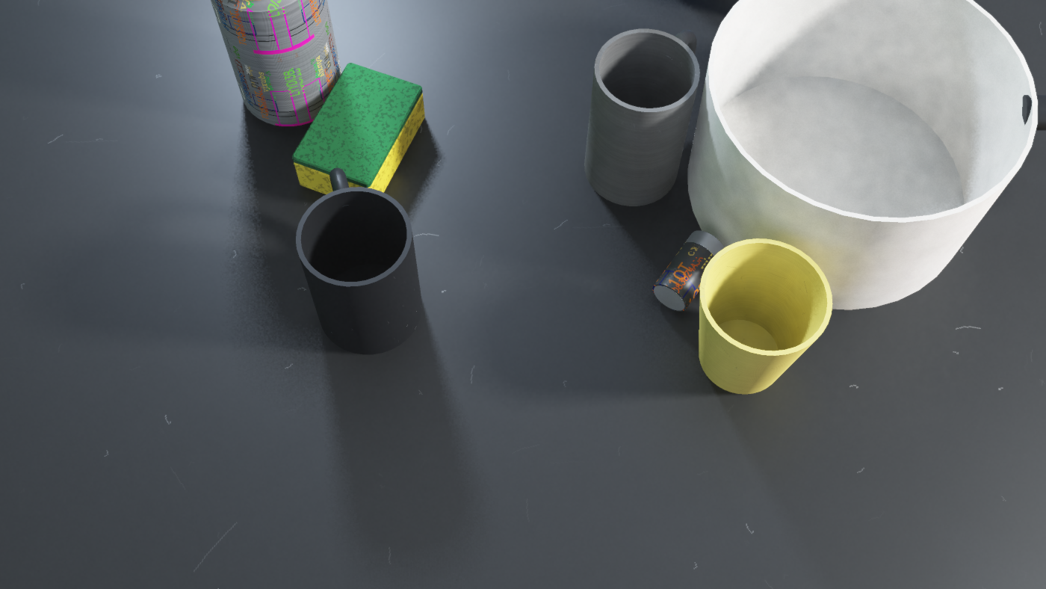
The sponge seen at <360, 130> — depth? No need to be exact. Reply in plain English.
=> About 31 inches from the camera.
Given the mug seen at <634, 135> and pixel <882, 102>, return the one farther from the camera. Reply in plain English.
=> Pixel <882, 102>, it's more distant.
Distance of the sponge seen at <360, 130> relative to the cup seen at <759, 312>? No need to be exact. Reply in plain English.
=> Around 12 inches, point to point.
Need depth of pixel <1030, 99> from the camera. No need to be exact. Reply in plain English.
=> About 28 inches.
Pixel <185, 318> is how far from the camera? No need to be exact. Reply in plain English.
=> The depth is 30 inches.
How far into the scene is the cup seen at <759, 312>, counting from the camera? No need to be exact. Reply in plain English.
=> 29 inches, roughly.
